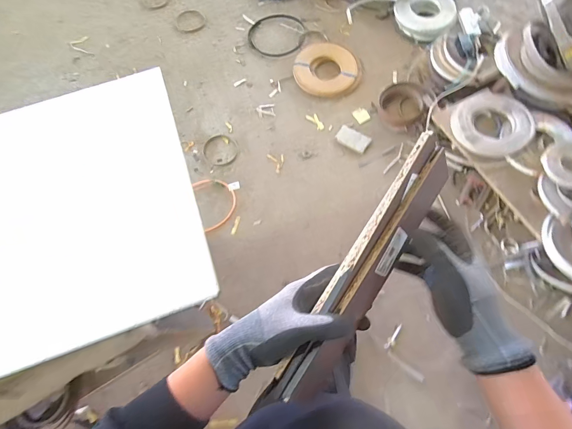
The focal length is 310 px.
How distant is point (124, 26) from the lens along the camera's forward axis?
201.4cm

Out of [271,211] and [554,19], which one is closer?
[554,19]

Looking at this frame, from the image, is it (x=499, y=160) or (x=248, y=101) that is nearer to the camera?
(x=499, y=160)

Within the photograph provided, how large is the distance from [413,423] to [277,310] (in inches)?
49.96

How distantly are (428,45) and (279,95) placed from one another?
3.120ft

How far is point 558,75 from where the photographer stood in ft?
3.180

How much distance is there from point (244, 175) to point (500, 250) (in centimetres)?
132.1

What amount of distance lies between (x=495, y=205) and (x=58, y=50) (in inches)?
106.25

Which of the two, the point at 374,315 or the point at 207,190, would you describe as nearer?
the point at 374,315

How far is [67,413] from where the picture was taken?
102.0 centimetres

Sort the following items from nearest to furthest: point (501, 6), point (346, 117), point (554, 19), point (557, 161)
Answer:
point (554, 19) → point (557, 161) → point (346, 117) → point (501, 6)

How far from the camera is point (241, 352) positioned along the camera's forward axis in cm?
32.9

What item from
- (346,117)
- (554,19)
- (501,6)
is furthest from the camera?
(501,6)

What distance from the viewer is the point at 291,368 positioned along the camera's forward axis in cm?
33.4

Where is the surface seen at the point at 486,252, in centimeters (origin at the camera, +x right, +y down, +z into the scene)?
(97.0, 18.4, 149.9)

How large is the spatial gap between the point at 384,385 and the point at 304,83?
1598mm

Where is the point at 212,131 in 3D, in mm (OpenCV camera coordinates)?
(-416, -469, 1749)

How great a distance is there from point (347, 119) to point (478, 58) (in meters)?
0.712

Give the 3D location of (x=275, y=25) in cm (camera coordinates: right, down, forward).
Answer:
(-6.7, -122.8, 200.6)

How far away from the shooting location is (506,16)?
1987 millimetres

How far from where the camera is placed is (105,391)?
4.615 feet

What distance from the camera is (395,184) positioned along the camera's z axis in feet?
1.127

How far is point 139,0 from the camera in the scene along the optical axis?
6.787ft
